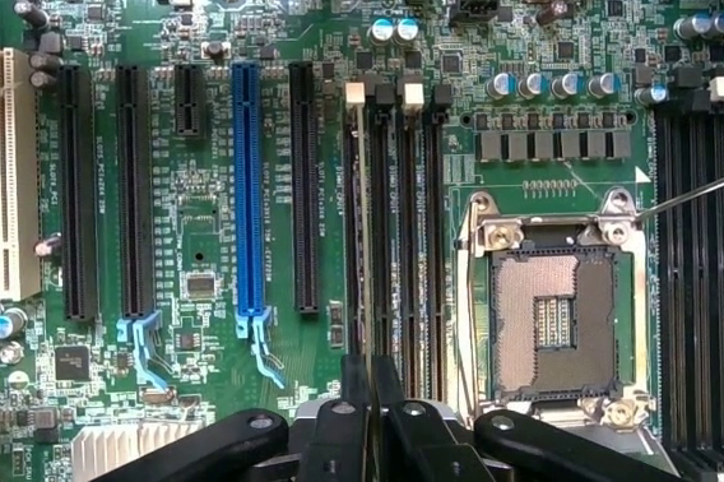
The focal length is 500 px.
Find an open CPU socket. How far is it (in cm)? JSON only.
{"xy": [552, 316], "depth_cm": 19.5}
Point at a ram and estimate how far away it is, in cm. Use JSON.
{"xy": [361, 239], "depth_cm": 18.9}
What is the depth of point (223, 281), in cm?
18.8
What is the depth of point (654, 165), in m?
0.20
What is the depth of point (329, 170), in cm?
19.0
